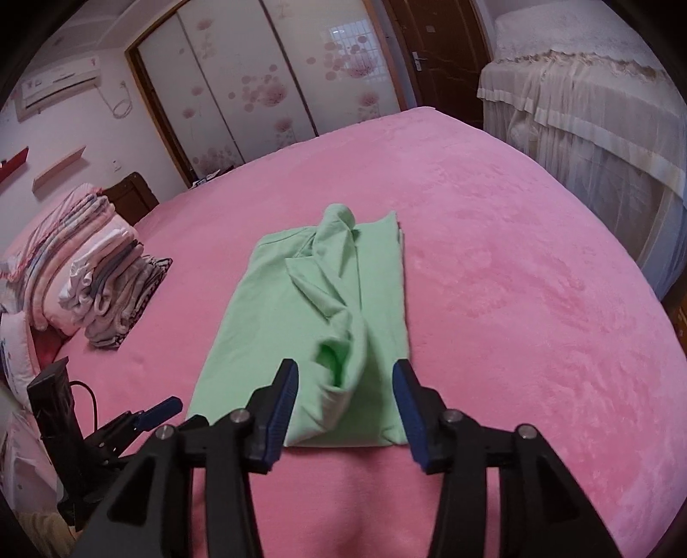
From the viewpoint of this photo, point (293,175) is 28.0 inches away.
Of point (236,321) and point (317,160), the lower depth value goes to point (236,321).
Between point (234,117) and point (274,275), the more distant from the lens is point (234,117).
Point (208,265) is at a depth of 18.4 inches.
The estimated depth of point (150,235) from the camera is 41.8 inches.
